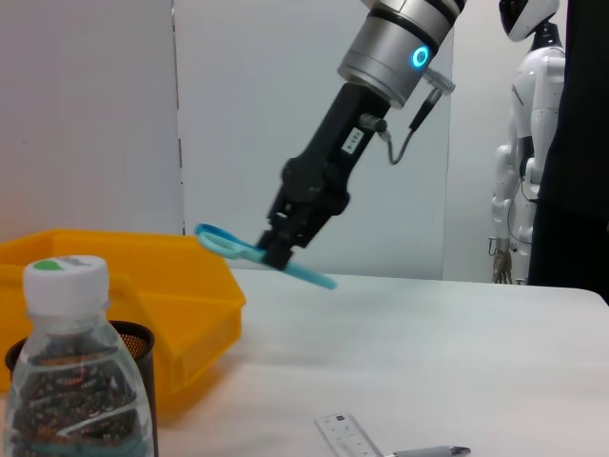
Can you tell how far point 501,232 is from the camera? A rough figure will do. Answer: Depth: 232 centimetres.
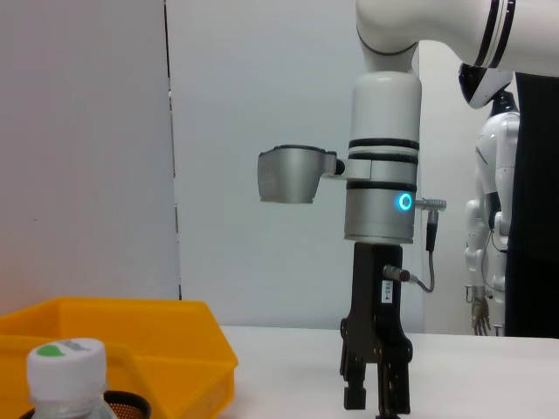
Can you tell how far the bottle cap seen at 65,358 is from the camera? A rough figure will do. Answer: Depth: 22 centimetres.
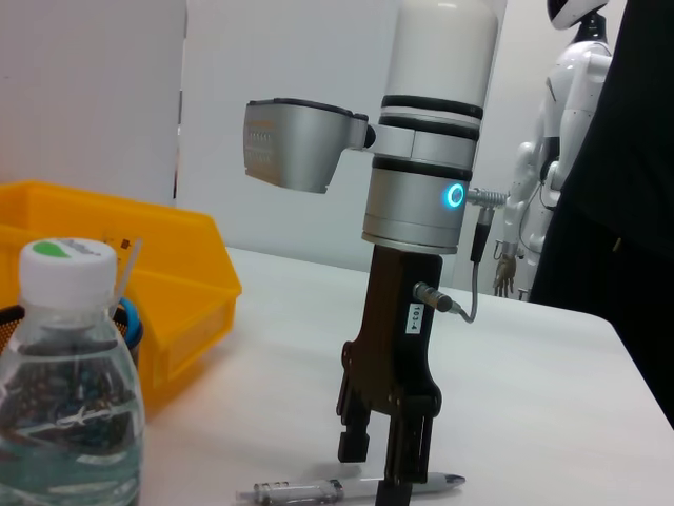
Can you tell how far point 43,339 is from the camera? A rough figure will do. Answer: Depth: 23 centimetres.
